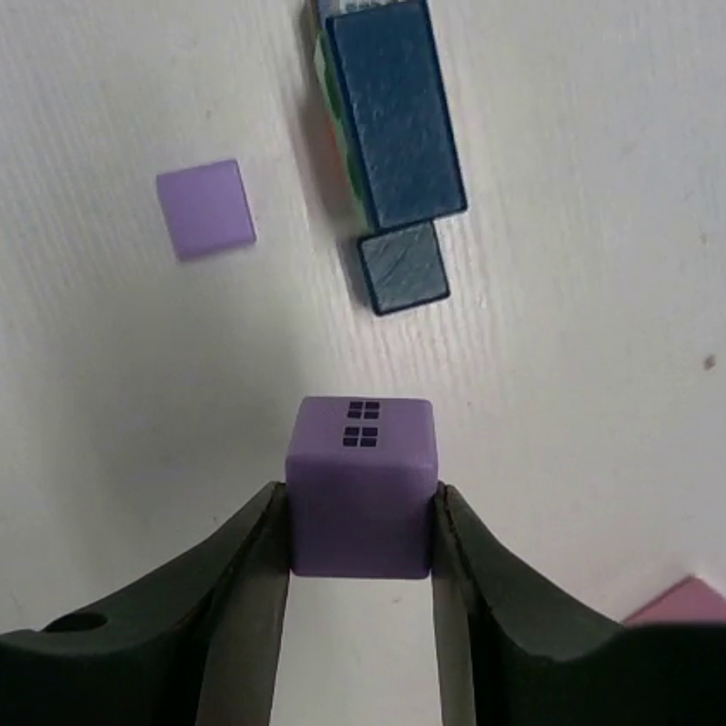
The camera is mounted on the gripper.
Prompt: Is the lilac cube at (x=206, y=209) on the right-hand or left-hand side of the purple cube at (x=361, y=483) in this picture?
A) right B) left
Response: B

Prompt: If a person carried the lilac cube at (x=206, y=209) to the purple cube at (x=361, y=483), would they be moving it farther from the camera or closer to the camera?
A) closer B) farther
Response: A

Prompt: What is the camera-frame offset (left/right, up/down, forward/back) of the long block at (x=392, y=112) relative to the small cube at (x=404, y=271)?
A) left by 0.4 cm, down by 3.3 cm and back by 5.6 cm B) left by 0.4 cm, up by 3.3 cm and back by 5.6 cm
Response: B

Prompt: In terms of width, is the lilac cube at (x=206, y=209) smaller than 1.3 cm?
A) Yes B) No
Response: B

